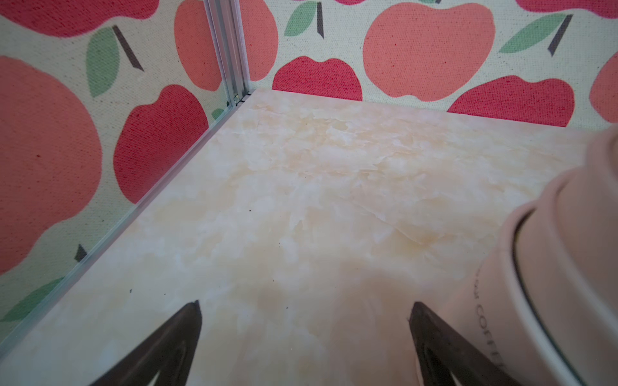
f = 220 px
- What's the z-distance of the surface at (187, 336) from the camera?
(1) 4.7 centimetres
(2) 8.5 centimetres
- (2) 8.5 centimetres
- camera to the surface at (343, 286) longer than camera to the surface at (137, 73)?
(1) Yes
(2) No
- (2) No
- Measure how far the surface at (223, 292) and the surface at (187, 336) are from each other.
(1) 8.3 centimetres
(2) 4.7 centimetres
- (1) 8.3 centimetres
- Tell me the distance between the camera and the surface at (223, 277).
(1) 17.3 centimetres
(2) 9.0 centimetres
- (1) 17.3 centimetres
- What's the distance from my viewpoint to the surface at (223, 292)?
(1) 16.5 centimetres
(2) 32.8 centimetres
(3) 8.3 centimetres
- (1) 16.5 centimetres
- Which is the more faraway one, the surface at (257, 363) or the surface at (251, 155)?
(1) the surface at (251, 155)
(2) the surface at (257, 363)
- (1) the surface at (251, 155)
